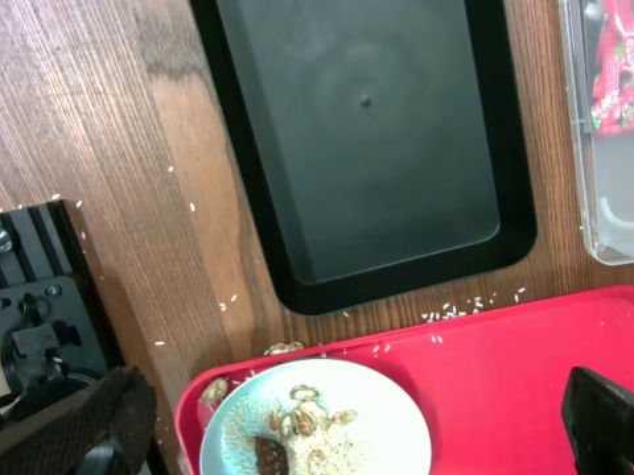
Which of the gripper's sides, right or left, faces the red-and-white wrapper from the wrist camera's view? right
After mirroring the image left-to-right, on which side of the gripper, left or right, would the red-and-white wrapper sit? left
